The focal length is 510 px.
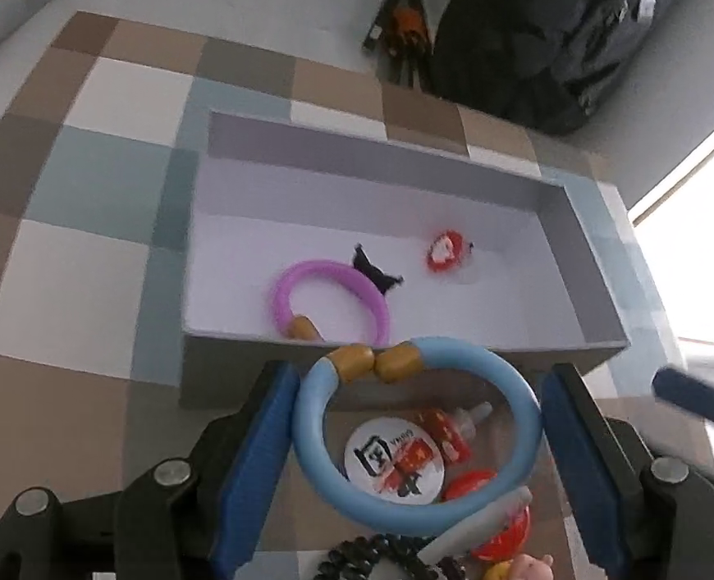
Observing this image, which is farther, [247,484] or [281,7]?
[281,7]

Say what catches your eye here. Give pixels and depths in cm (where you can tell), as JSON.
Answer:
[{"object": "pink ring", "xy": [329, 302]}, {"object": "grey box", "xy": [571, 265], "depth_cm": 23.5}, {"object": "table", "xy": [34, 413], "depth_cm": 15.6}, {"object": "small red clip", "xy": [446, 253], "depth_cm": 26.8}, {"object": "blue ring", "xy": [415, 433]}]

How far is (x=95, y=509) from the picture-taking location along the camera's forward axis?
75 mm

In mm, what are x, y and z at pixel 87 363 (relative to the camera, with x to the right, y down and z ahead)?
(-104, 30, 174)

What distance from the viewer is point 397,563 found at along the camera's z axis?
174 mm

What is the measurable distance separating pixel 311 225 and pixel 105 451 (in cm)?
14.2

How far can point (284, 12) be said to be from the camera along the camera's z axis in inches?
43.17

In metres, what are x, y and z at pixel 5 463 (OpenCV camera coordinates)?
(-0.128, 0.064, 0.142)

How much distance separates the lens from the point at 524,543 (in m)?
0.197

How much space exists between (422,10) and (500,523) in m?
1.331

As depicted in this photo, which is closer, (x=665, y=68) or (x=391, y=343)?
(x=391, y=343)

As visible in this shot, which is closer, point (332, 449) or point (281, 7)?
point (332, 449)

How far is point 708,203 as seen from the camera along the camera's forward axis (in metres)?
0.469

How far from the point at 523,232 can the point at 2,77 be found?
0.930m

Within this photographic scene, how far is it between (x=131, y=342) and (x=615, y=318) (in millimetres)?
205

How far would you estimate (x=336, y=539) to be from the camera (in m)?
0.176

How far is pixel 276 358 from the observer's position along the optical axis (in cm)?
15.1

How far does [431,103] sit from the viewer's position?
34.9 centimetres
